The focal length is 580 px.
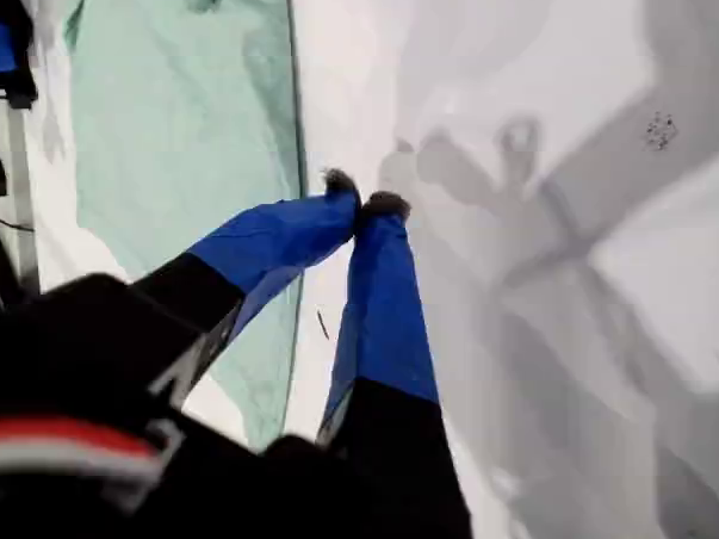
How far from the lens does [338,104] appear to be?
0.664ft

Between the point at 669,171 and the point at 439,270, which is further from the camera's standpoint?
the point at 439,270

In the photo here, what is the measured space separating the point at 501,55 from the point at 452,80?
0.017 meters

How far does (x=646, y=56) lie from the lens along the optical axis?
12.7 cm

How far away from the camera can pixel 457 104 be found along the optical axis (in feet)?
0.542

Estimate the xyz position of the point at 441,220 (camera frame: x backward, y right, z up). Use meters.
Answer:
(-0.178, 0.025, 0.015)

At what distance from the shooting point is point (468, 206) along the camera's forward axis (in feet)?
0.555

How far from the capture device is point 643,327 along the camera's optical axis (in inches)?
5.54

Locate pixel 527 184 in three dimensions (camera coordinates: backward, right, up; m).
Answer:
(-0.154, 0.044, 0.022)

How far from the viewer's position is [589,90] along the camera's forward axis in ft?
0.450

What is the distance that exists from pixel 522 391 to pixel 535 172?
0.205 feet

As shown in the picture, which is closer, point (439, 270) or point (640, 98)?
point (640, 98)

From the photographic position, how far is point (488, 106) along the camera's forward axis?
0.519 feet

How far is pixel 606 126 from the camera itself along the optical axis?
13.7 cm

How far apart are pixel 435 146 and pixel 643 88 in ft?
0.197

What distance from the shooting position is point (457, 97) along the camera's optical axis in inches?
6.48

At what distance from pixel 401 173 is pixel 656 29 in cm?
8.2

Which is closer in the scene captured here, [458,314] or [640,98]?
[640,98]

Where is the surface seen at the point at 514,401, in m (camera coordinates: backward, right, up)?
(-0.171, 0.045, -0.038)
